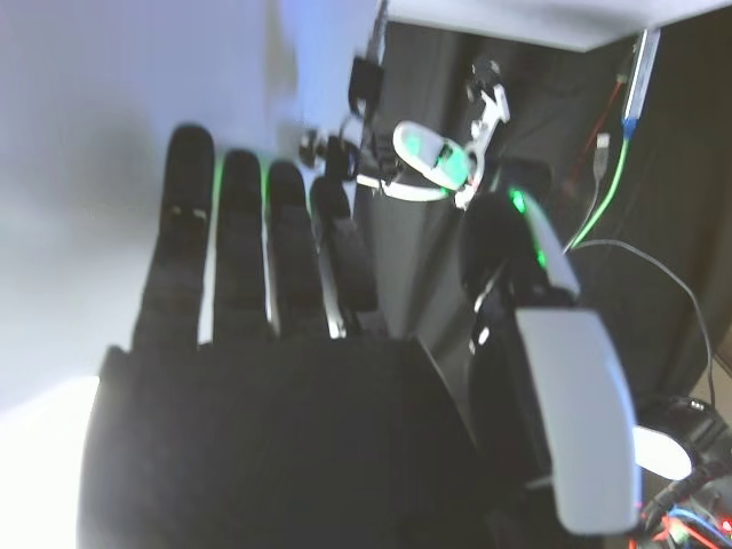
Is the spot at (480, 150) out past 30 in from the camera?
No

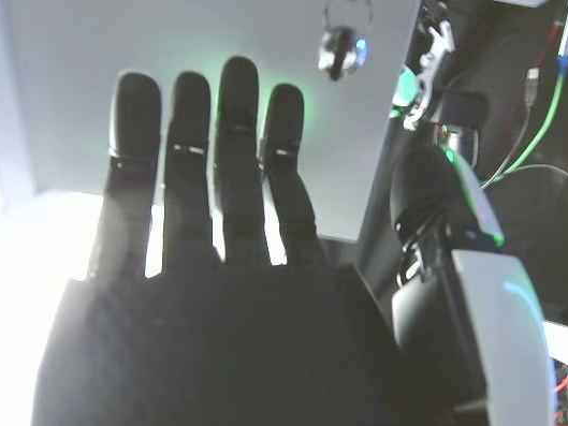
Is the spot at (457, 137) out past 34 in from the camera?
No

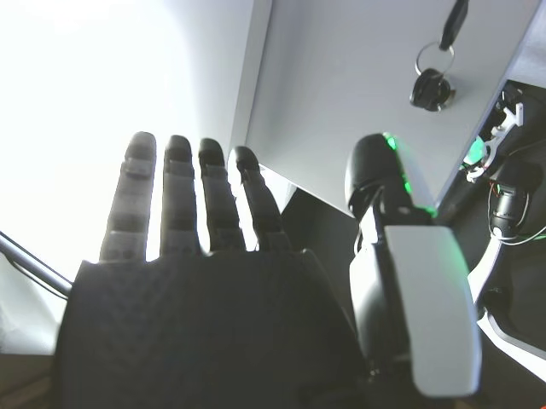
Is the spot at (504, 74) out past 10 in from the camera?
No

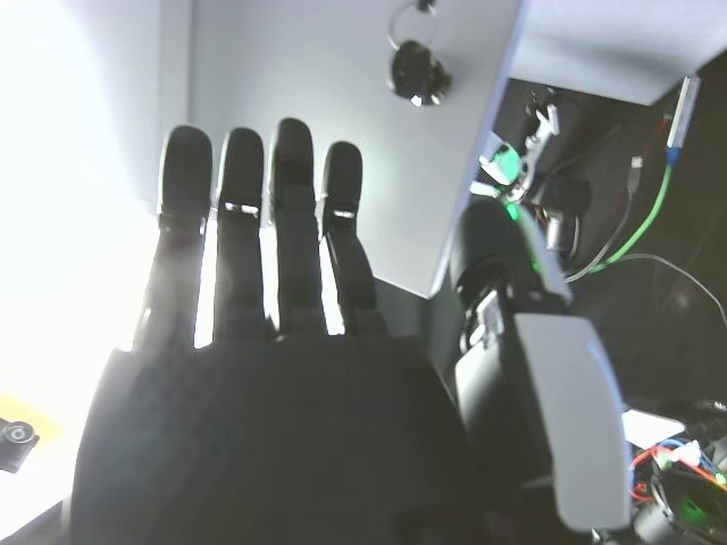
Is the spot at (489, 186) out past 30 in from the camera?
No

